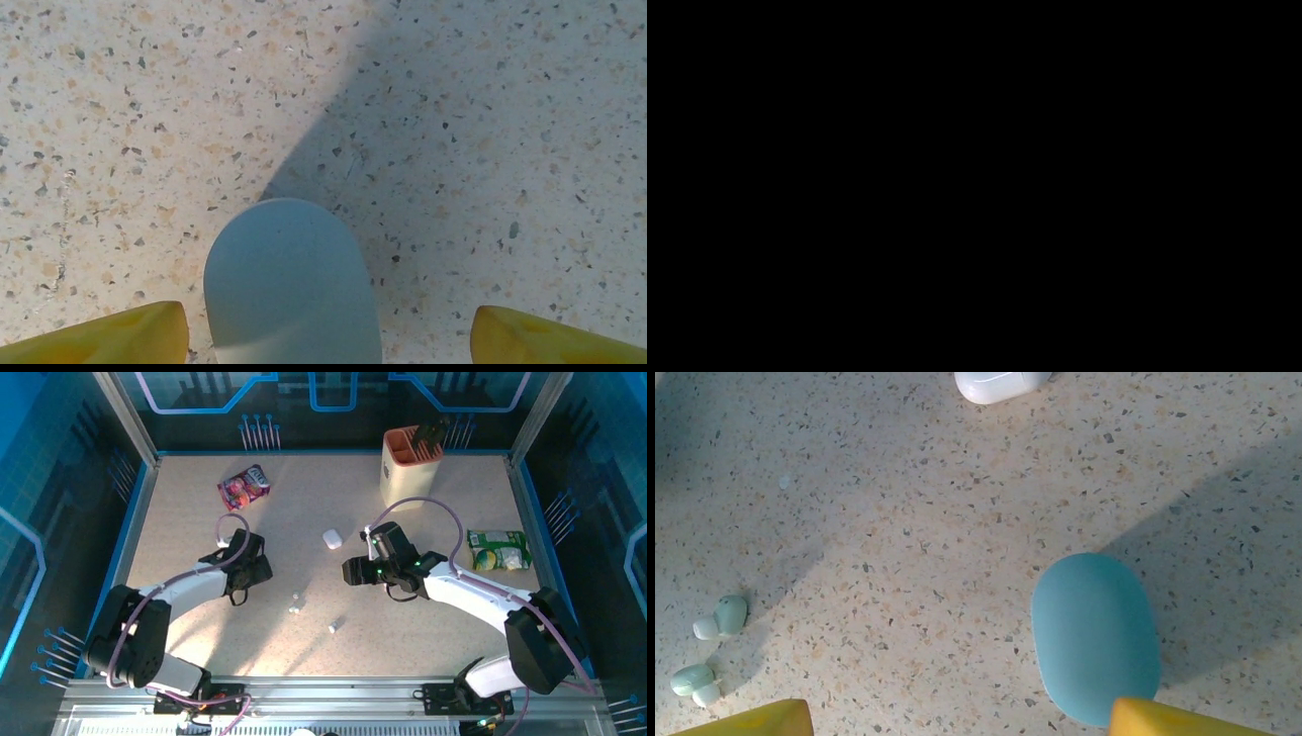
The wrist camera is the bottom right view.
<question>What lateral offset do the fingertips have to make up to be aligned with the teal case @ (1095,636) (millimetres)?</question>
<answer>46 millimetres to the right, roughly.</answer>
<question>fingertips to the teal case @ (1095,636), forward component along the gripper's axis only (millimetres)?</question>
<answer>51 millimetres more.</answer>
